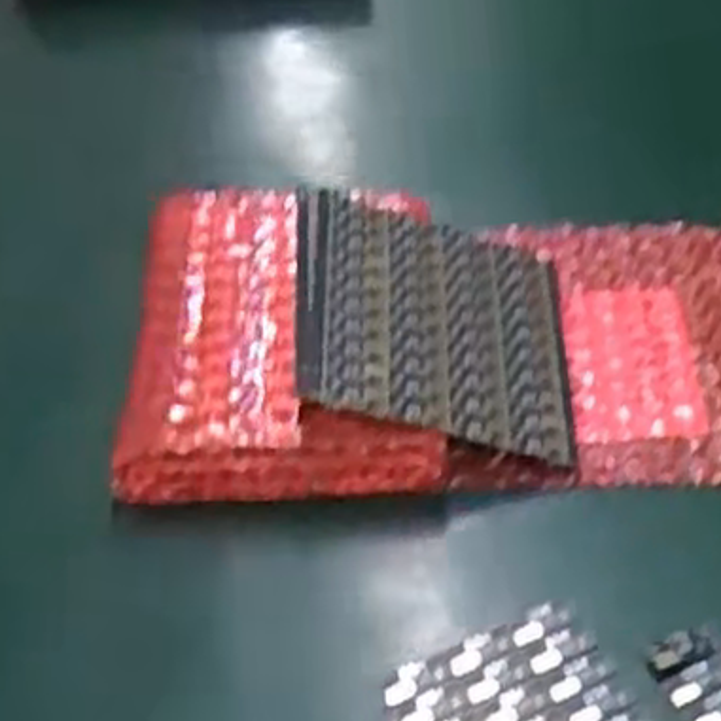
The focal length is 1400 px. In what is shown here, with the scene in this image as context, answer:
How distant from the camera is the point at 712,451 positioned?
1.425 ft

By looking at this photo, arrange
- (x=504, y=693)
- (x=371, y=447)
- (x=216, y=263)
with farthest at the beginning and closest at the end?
(x=216, y=263) → (x=371, y=447) → (x=504, y=693)

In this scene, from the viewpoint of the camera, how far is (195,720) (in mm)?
380

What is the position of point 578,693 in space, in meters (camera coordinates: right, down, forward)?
(0.059, 0.090, 0.377)

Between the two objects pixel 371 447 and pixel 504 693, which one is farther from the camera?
pixel 371 447

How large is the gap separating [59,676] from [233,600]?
52 millimetres

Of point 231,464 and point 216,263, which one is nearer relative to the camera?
point 231,464

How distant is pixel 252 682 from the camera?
0.389 metres

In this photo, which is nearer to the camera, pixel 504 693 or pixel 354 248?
pixel 504 693

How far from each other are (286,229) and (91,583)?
5.34 inches

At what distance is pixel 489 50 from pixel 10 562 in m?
0.630

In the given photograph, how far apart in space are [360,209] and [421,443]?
0.332ft

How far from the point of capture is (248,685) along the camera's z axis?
1.273 ft

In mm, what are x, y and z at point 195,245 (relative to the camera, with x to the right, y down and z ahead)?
(-55, -39, 485)

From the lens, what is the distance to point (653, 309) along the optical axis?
0.481m

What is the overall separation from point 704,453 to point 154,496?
0.556ft

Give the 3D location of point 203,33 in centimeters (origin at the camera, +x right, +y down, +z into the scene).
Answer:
(-7.2, -15.2, 66.1)

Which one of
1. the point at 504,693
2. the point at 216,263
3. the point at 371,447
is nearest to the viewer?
the point at 504,693

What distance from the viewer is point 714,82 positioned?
0.981m

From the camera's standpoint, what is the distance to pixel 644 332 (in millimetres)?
472

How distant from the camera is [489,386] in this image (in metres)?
0.509

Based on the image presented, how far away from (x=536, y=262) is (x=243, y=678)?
19.0cm

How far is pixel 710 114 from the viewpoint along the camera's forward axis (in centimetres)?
101.2
